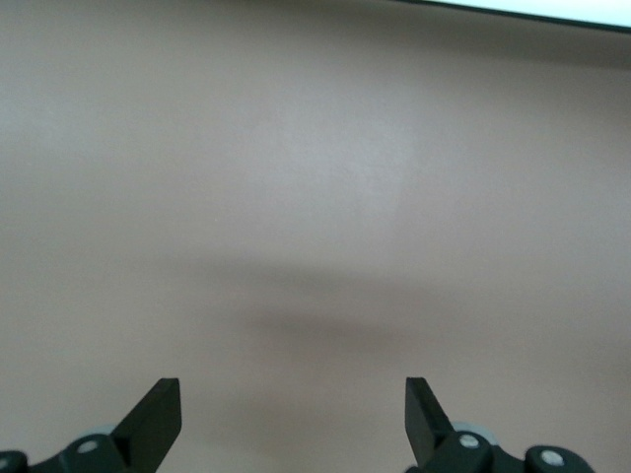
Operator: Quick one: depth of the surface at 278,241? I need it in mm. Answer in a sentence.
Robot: Relative to the camera, the surface at 278,241 sits at a depth of 571 mm.
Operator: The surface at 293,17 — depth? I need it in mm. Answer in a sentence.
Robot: The estimated depth of the surface at 293,17 from the camera is 529 mm.
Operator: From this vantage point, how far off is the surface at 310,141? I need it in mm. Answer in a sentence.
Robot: The depth of the surface at 310,141 is 551 mm.
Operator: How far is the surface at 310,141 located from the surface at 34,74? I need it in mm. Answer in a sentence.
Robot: The distance from the surface at 310,141 to the surface at 34,74 is 417 mm.
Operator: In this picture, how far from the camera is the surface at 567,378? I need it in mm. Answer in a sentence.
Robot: Measured from the camera, the surface at 567,378 is 578 mm away.
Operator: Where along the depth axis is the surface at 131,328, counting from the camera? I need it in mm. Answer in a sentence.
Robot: The distance between the camera and the surface at 131,328 comes out to 600 mm.
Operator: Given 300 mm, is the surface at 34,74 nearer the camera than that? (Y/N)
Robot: N
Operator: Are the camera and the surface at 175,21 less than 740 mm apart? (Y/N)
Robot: Y
